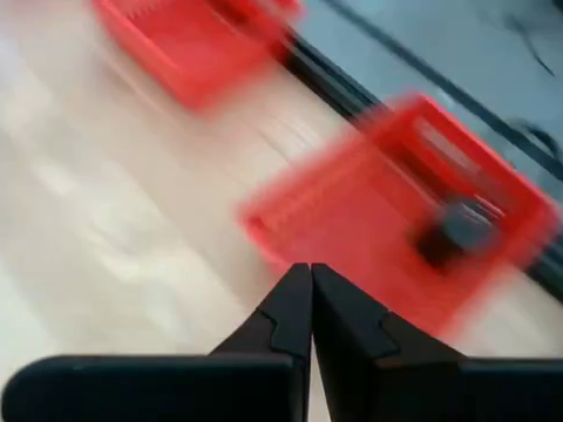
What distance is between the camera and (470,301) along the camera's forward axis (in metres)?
0.199

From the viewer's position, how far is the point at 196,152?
0.273 metres

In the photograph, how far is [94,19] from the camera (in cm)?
32.5

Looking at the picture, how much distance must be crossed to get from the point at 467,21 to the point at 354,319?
180.5 cm

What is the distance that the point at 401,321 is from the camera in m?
0.070

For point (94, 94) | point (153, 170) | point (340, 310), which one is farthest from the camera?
point (94, 94)

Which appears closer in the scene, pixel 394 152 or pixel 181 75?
pixel 181 75

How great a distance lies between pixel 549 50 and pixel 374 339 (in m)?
1.875

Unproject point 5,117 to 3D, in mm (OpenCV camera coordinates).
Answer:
(-202, -68, 272)

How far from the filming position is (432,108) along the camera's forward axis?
240 millimetres

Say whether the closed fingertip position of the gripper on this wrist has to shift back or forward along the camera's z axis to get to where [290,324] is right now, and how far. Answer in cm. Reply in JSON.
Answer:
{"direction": "back", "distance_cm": 4.1}

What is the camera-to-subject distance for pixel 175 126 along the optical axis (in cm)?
28.2

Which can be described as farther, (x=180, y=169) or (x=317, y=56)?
(x=317, y=56)

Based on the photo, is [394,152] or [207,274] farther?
[394,152]

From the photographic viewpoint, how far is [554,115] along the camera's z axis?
1330mm

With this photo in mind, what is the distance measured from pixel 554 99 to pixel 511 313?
1.473 meters

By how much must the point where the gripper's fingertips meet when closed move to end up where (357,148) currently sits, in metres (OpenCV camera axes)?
(0.038, -0.058, 0.124)

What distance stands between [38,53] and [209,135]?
0.162 meters

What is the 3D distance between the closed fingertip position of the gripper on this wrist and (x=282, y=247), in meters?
0.135

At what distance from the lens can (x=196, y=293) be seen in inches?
8.94

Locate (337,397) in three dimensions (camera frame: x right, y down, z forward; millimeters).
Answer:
(11, 38, 76)

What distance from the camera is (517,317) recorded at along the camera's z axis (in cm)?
24.1

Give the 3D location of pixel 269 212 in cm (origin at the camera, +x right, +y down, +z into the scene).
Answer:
(-0.7, 0.1, 20.9)

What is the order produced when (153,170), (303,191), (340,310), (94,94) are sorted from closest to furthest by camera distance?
1. (340,310)
2. (303,191)
3. (153,170)
4. (94,94)

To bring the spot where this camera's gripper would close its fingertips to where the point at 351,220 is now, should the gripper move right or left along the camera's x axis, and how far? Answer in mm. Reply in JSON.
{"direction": "right", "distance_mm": 39}

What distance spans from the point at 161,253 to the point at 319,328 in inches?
6.73

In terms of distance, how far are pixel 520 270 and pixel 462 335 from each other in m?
0.066
